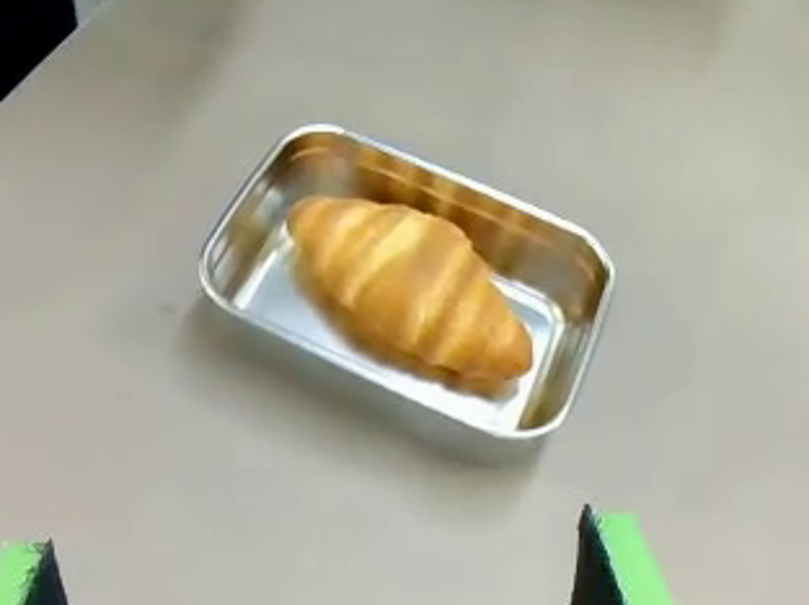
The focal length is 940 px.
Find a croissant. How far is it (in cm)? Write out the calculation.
Position in the image: (394, 272)
Endpoints: (296, 243), (529, 336)
Span in pixels = sqrt((529 - 296)**2 + (336 - 243)**2) = 251 px
Actual span ~ 12.8 cm
Distance from the camera = focal length * actual span / span in pixels = 940 * 12.8 / 251 = 47.9 cm
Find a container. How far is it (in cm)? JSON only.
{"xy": [554, 272], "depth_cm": 47.9}
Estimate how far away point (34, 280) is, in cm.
48.4
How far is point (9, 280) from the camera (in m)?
0.48
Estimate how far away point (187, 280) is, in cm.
49.1
